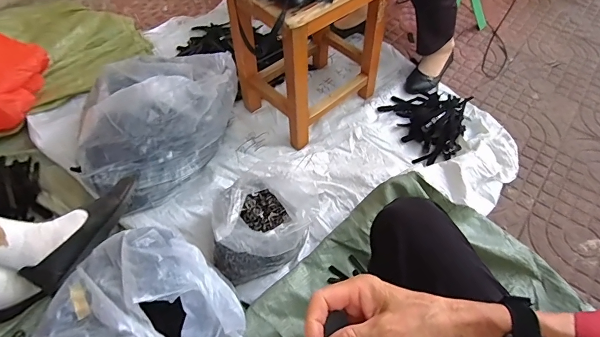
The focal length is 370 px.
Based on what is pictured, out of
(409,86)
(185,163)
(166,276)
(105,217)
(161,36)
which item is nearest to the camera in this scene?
(166,276)

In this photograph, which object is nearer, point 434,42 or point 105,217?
point 105,217

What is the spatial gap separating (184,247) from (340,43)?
0.695 meters

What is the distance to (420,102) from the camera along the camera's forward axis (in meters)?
1.024

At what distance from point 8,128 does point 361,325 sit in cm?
102.6

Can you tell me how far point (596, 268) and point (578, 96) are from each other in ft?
1.924

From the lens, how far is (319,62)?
3.703 feet

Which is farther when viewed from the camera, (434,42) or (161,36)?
(161,36)

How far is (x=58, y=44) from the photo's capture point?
3.800 feet

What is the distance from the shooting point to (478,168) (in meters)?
0.851

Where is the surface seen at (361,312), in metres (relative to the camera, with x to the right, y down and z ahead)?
(0.050, 0.114, 0.298)

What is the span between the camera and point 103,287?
2.079 feet

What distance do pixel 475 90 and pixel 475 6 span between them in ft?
1.008

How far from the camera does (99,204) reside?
2.417ft

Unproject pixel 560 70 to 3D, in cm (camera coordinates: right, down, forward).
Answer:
(86.0, -32.3, 112.3)

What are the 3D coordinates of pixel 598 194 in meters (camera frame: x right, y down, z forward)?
(0.754, 0.066, 0.870)

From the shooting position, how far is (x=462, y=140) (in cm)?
92.8

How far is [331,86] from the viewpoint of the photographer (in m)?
1.094

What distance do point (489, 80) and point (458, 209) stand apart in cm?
59.3

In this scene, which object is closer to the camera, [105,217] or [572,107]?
[105,217]

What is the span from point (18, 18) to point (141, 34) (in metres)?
0.396

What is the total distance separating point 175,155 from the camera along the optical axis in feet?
2.747

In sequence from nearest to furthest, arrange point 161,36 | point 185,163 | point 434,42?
point 185,163
point 434,42
point 161,36
